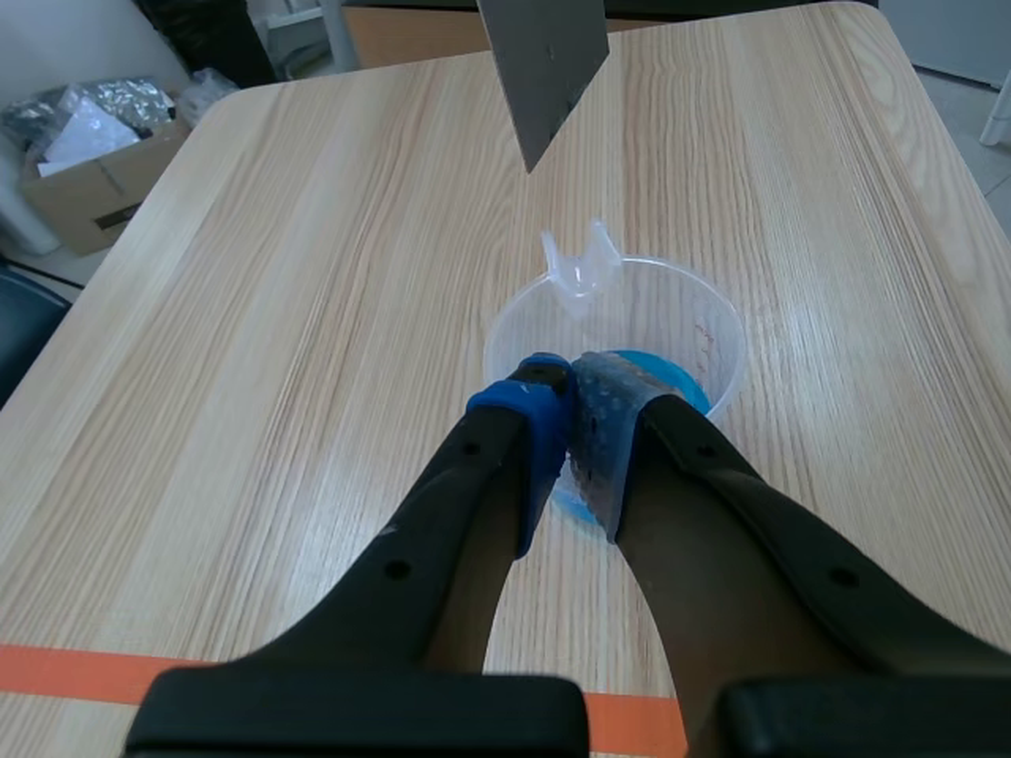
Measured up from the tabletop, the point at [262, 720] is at 214 millimeters.
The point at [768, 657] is 180 millimeters above the tabletop.
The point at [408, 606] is 198 millimeters above the tabletop.
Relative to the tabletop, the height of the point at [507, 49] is 196 millimeters.
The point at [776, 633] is 183 millimeters above the tabletop.
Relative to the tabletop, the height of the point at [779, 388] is 0 millimeters.
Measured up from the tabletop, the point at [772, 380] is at 0 millimeters.
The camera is 258 millimeters above the tabletop.
